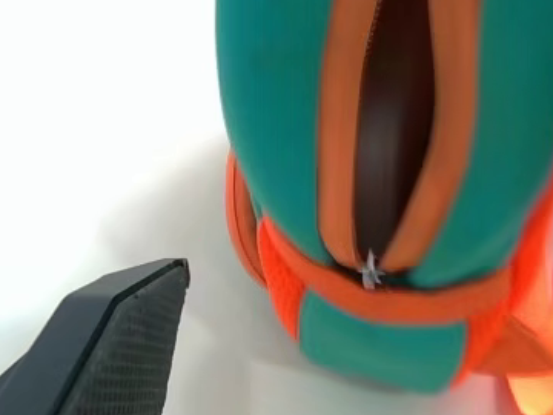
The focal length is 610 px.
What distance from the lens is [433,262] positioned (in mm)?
124

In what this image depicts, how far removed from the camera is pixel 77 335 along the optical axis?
0.074m

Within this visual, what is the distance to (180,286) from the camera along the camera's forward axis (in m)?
0.103

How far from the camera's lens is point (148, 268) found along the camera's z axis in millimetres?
98

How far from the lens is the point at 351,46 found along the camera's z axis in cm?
9.6

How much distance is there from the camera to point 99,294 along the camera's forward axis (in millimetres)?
82

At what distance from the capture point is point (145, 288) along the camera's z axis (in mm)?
89

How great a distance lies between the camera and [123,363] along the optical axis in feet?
0.251

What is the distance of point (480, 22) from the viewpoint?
90 mm
